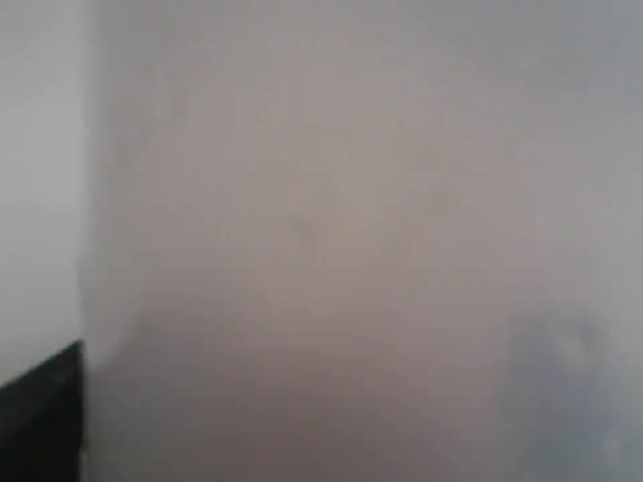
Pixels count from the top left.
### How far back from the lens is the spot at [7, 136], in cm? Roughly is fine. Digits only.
25

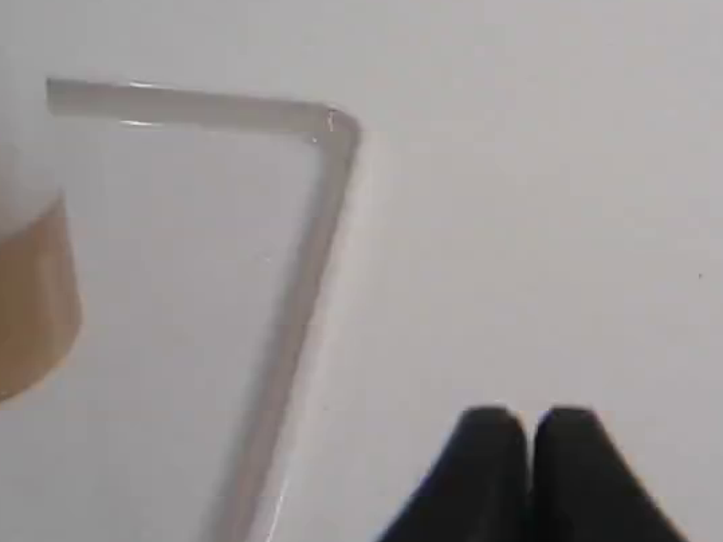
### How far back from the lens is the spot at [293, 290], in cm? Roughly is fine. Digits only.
42

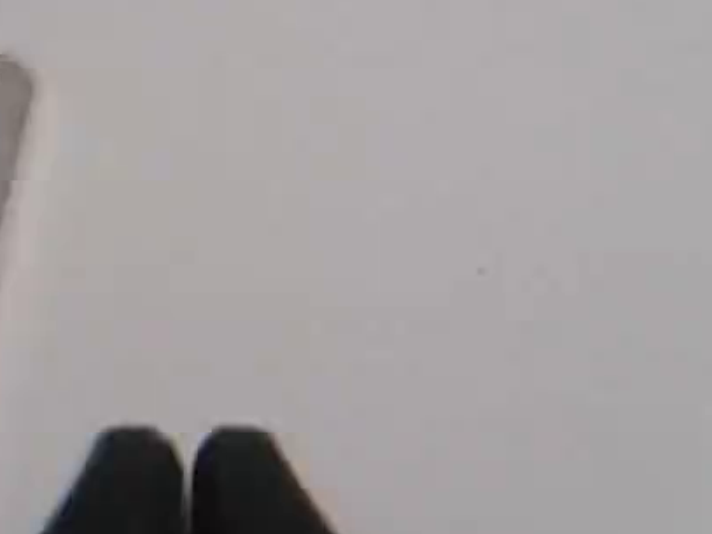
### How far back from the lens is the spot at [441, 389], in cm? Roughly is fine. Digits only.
42

